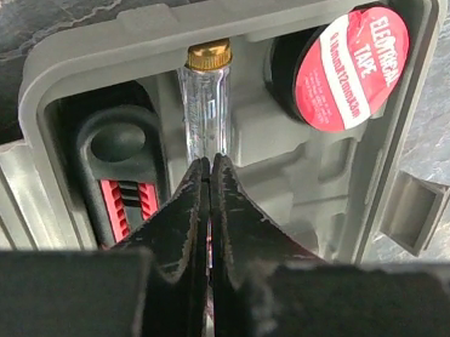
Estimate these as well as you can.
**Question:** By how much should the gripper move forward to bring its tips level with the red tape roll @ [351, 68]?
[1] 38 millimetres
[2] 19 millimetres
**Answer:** [2]

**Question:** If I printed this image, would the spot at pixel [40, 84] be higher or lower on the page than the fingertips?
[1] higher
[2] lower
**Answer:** [1]

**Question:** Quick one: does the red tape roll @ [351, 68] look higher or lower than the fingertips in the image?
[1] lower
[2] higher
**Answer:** [2]

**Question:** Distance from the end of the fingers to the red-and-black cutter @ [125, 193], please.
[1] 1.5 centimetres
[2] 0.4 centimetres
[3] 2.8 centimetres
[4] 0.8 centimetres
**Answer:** [3]

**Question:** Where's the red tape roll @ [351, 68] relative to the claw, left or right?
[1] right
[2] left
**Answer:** [1]

